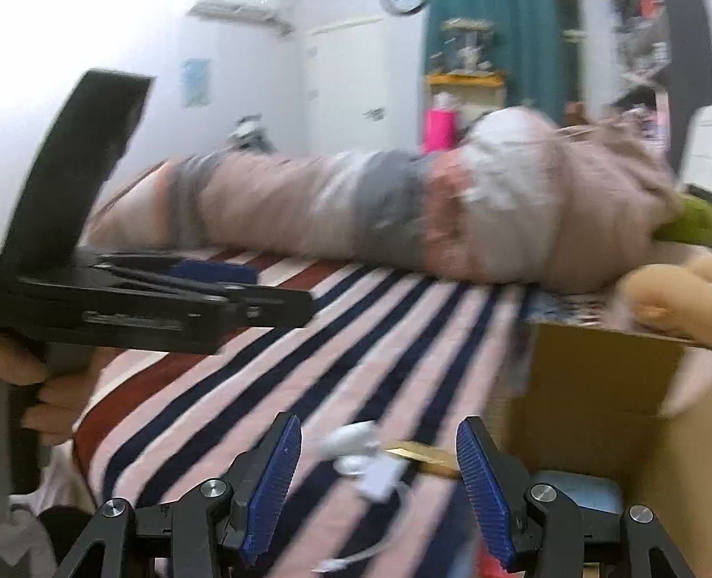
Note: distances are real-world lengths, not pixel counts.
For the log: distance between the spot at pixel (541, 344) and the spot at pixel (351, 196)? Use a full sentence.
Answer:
The real-world distance between the spot at pixel (541, 344) and the spot at pixel (351, 196) is approximately 21.8 in.
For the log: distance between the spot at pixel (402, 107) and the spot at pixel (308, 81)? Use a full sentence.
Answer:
The real-world distance between the spot at pixel (402, 107) and the spot at pixel (308, 81) is approximately 42.7 in.
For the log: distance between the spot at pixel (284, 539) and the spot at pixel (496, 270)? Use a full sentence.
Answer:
The real-world distance between the spot at pixel (284, 539) and the spot at pixel (496, 270) is approximately 22.9 in.
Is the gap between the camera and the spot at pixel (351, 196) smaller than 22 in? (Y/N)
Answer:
N
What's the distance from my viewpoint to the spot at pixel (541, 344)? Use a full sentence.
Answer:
The spot at pixel (541, 344) lies at roughly 8.5 in from the camera.
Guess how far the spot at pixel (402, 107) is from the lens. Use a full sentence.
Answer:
The range from the camera to the spot at pixel (402, 107) is 114.4 in.
